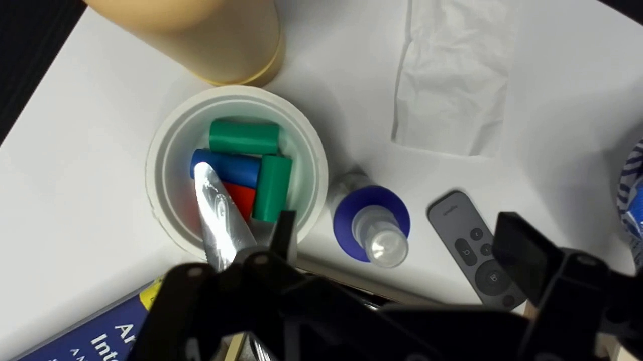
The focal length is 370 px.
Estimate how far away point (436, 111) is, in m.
0.368
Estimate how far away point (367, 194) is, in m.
0.243
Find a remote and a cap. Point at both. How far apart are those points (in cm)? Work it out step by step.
Remote: pixel (459, 225), depth ≈ 37.7 cm
Cap: pixel (387, 248), depth ≈ 18.8 cm
Offset across the image ≈ 10.7 cm
Depth offset = 37.7 - 18.8 = 18.9 cm
Straight-line distance = √(offset across the image² + depth offset²) = √(10.7² + 18.9²) = 21.7 cm
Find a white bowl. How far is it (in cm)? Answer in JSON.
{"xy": [160, 205], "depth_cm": 31.4}
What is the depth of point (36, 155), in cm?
36.4
